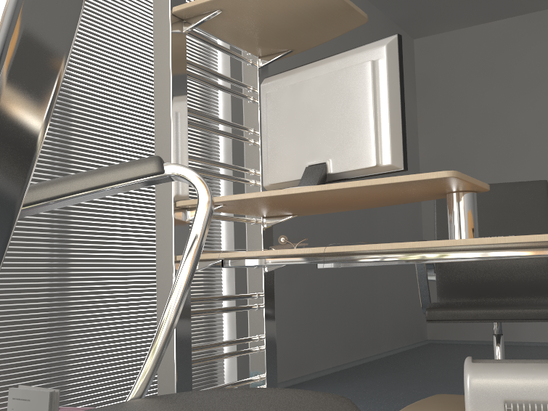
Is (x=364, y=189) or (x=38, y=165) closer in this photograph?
(x=364, y=189)

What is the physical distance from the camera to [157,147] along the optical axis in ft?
6.42

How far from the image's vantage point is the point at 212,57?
12.1ft

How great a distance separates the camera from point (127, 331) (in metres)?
2.95

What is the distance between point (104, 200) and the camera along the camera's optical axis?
2913 millimetres

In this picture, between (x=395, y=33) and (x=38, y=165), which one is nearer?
(x=38, y=165)

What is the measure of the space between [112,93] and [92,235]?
67cm

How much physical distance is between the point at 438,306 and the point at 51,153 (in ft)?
5.46

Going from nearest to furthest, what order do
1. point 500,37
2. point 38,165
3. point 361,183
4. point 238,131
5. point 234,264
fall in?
point 361,183 < point 234,264 < point 38,165 < point 238,131 < point 500,37

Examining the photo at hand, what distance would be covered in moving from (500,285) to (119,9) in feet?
7.04

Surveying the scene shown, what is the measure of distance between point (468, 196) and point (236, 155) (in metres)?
2.12

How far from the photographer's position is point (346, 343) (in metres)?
4.65

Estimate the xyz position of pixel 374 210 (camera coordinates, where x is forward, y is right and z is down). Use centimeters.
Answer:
(528, 83, 4)

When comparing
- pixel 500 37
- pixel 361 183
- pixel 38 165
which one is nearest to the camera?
pixel 361 183

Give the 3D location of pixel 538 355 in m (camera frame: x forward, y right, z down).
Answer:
(4.90, 2.06, 1.16)

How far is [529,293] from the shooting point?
263cm

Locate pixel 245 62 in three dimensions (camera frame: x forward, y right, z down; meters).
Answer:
(2.36, -0.10, -0.52)

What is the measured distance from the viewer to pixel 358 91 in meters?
1.77

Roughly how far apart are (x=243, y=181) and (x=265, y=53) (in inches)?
18.4

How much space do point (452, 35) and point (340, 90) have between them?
15.9ft

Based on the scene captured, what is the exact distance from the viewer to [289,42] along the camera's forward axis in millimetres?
2220

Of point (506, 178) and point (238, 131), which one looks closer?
point (238, 131)

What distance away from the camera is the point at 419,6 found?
564 cm
